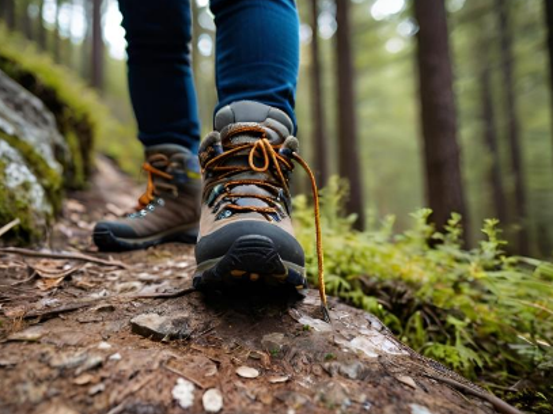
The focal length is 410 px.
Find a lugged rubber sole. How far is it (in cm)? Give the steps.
Location: (249, 266)
Opposite edges: (196, 269), (302, 266)
Span in the image = √((302 - 196)² + (269 - 266)²) = 106 px
True span ≈ 9.6 cm
Depth = focal length · true span / span in the image = 410 · 9.6 / 106 = 37.1 cm
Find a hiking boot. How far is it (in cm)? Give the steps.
Location: (247, 200)
Opposite edges: (246, 281), (249, 102)
Span in the image = √((249 - 246)² + (281 - 102)²) = 179 px
True span ≈ 20.0 cm
Depth = focal length · true span / span in the image = 410 · 20.0 / 179 = 45.8 cm
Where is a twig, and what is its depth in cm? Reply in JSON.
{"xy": [56, 255], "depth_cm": 57.3}
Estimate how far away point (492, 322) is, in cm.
55.3
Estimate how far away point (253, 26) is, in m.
0.479
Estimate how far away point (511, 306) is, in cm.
59.0
